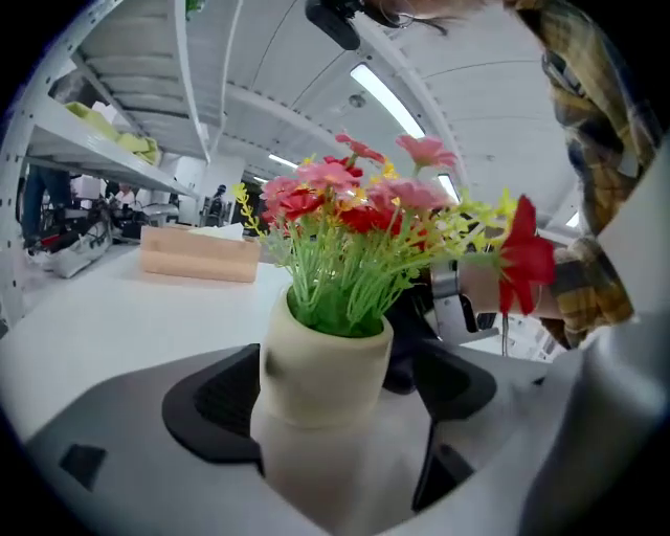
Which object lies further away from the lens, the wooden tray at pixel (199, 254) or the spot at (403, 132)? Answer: the spot at (403, 132)
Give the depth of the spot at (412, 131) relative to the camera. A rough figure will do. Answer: 150 cm
